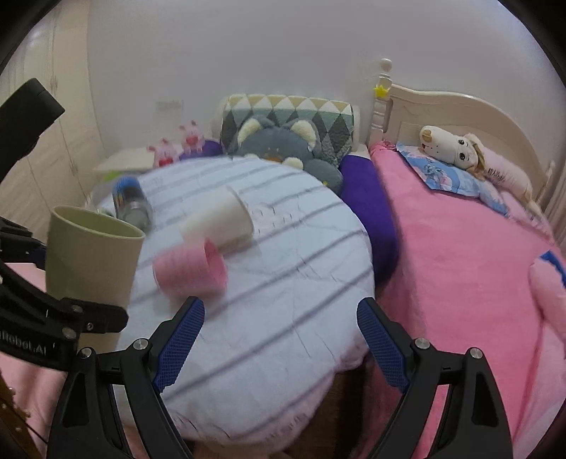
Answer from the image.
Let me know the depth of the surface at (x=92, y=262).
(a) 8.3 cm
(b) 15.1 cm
(a) 8.3 cm
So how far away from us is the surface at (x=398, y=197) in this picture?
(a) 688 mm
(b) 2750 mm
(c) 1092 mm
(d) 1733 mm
(a) 688 mm
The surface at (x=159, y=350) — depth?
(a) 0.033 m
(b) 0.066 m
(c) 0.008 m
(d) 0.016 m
(b) 0.066 m
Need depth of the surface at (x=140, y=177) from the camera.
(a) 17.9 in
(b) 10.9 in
(a) 17.9 in
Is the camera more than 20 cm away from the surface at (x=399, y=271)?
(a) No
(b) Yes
(b) Yes
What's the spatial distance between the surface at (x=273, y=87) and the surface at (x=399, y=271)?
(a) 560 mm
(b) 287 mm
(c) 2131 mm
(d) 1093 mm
(d) 1093 mm
